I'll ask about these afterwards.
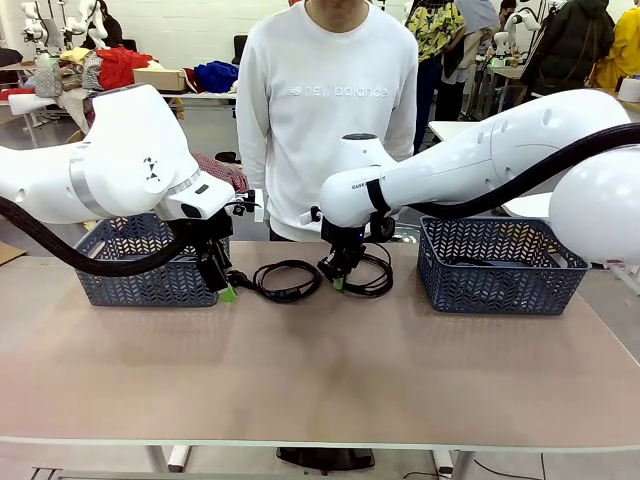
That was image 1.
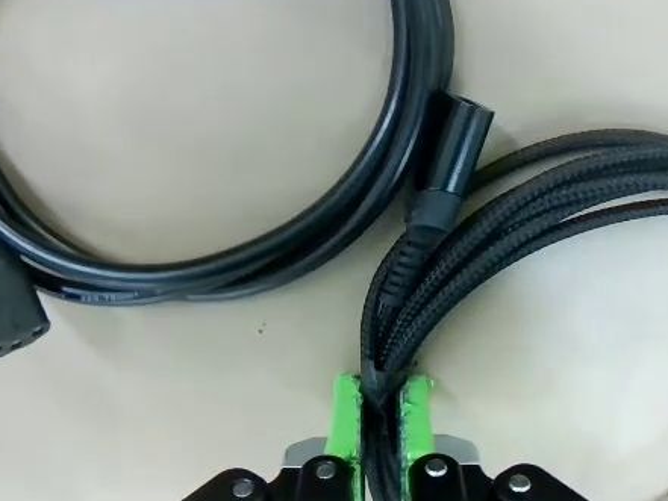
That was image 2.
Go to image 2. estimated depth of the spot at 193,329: 16.2 centimetres
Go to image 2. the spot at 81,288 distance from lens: 14.5 centimetres
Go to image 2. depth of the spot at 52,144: 14.8 centimetres
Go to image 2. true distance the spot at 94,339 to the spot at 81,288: 3.0 centimetres
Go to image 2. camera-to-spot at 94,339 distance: 16.8 centimetres
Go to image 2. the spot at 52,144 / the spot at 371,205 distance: 9.7 centimetres
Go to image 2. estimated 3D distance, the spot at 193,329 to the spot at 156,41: 8.4 centimetres
